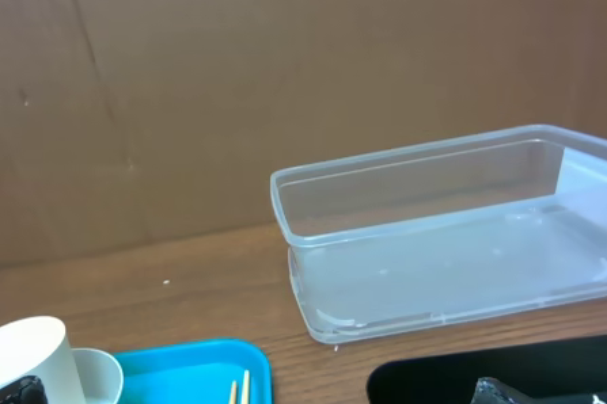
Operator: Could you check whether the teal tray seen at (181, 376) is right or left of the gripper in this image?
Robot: left
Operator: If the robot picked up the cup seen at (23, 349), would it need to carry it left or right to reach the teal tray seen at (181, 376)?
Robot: right
